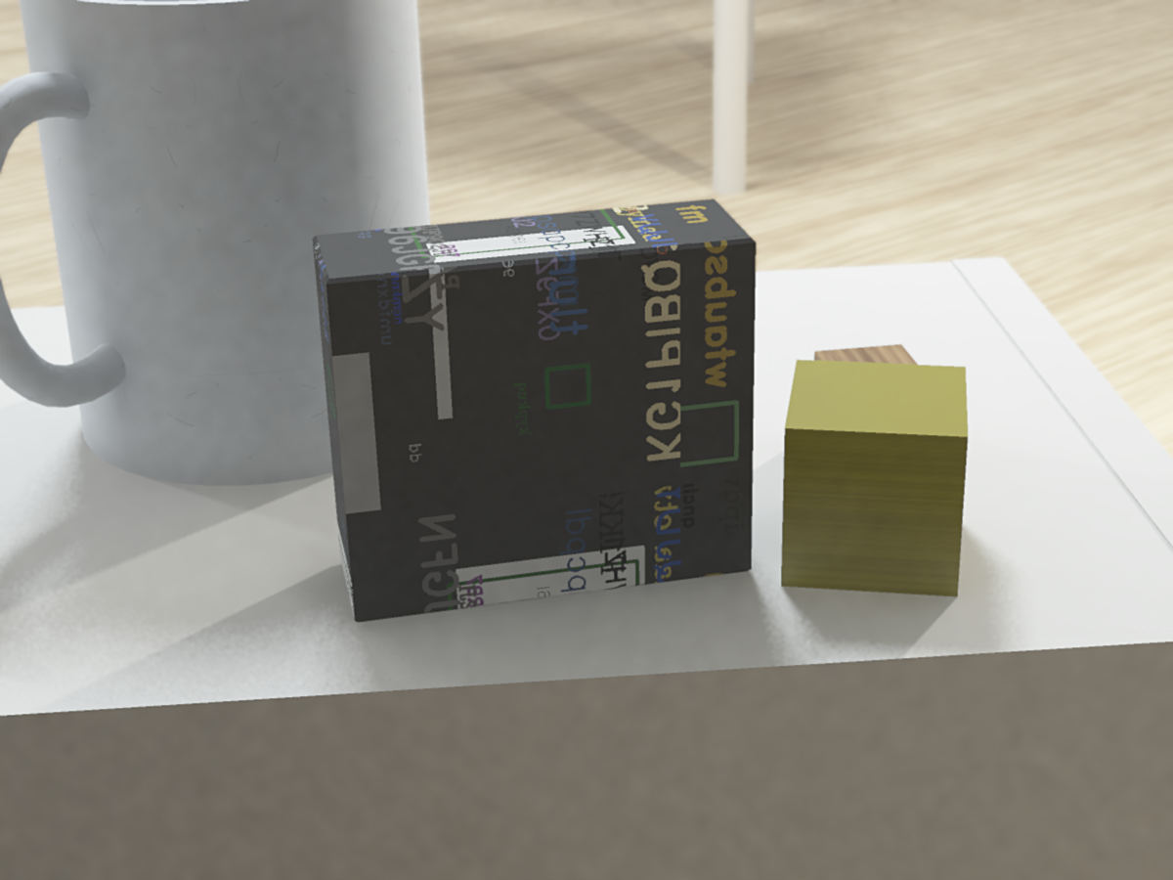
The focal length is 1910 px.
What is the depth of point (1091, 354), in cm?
130.7
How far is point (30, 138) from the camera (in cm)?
186.9
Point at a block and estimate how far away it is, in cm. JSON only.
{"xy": [874, 477], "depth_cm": 38.9}
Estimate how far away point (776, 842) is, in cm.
39.2
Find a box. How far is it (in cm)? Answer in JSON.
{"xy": [539, 404], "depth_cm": 38.1}
